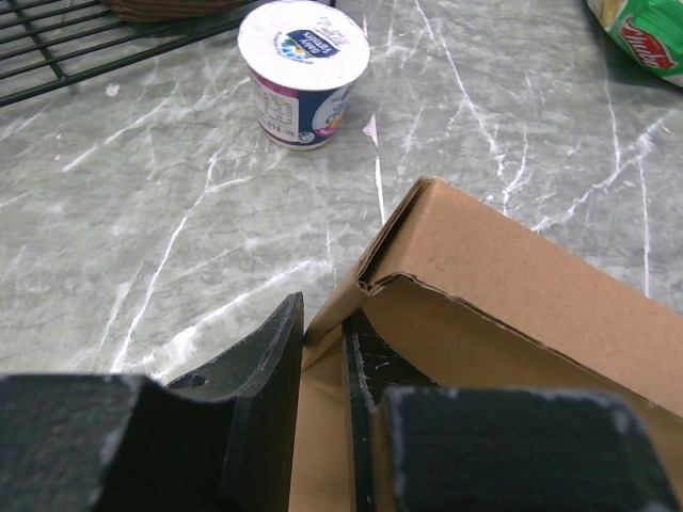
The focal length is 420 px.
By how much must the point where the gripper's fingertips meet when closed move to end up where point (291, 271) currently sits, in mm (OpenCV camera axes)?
(-22, -10, 92)

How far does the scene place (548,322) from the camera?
8.0cm

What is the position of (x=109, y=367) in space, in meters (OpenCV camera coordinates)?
(-0.114, 0.054, 0.205)

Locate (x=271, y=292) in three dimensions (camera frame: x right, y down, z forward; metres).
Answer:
(-0.038, 0.019, 0.234)

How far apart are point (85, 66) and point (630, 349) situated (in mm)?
335

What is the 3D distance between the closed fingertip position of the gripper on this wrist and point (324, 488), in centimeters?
9.6

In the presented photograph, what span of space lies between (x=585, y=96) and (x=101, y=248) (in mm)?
387

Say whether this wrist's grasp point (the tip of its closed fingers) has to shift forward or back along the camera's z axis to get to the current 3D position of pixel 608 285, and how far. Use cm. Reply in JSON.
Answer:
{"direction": "back", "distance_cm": 5.8}

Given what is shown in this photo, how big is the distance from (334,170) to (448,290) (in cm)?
21.2

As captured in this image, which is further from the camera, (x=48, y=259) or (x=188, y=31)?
(x=188, y=31)

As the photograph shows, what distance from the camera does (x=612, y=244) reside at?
0.946 feet

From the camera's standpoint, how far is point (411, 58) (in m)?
0.338

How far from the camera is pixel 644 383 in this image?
8.1cm

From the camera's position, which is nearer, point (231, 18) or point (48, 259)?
point (48, 259)

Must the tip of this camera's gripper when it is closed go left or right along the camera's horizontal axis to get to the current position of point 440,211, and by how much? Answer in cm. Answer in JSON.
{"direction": "right", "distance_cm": 2.7}

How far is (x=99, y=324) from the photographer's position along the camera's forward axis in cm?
21.3

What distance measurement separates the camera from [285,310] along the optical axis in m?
0.127

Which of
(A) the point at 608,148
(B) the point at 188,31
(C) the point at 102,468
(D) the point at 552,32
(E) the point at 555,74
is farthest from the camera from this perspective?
(D) the point at 552,32

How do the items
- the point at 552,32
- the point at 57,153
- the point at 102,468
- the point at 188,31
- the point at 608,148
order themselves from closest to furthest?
the point at 102,468, the point at 57,153, the point at 188,31, the point at 608,148, the point at 552,32

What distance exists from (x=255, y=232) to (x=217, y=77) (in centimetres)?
12.9

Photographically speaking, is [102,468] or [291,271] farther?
[291,271]

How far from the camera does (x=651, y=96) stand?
0.368 meters

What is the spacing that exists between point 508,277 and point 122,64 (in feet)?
0.966

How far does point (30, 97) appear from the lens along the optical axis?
264 mm

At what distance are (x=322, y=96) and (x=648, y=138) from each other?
290 millimetres

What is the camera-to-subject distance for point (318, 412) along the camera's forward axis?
0.650 feet

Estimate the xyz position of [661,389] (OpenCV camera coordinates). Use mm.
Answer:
(63, 26, 81)
